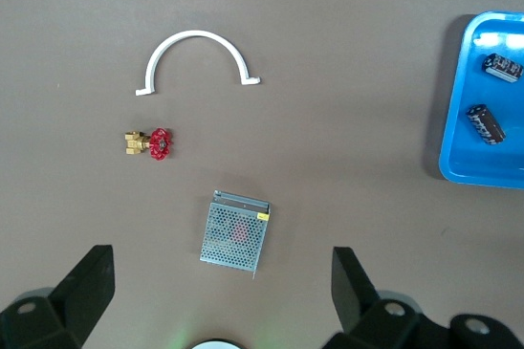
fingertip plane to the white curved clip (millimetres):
426
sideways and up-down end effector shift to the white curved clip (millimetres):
10 to the right, then 98 up
